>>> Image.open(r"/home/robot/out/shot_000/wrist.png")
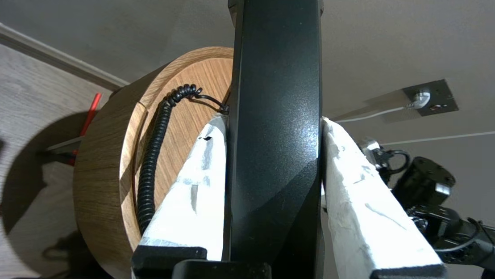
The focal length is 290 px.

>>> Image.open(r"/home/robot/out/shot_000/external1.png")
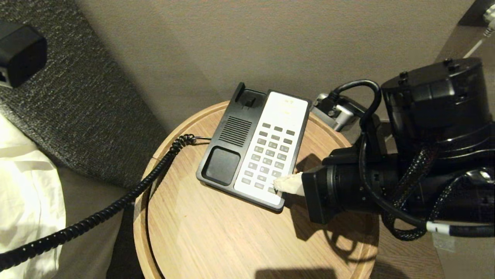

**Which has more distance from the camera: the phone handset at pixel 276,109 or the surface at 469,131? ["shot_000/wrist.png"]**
surface at 469,131

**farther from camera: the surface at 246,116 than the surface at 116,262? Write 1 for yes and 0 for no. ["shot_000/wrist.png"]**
0

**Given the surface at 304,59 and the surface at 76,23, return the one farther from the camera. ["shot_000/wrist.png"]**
surface at 76,23

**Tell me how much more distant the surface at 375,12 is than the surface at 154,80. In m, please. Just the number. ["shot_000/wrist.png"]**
0.117

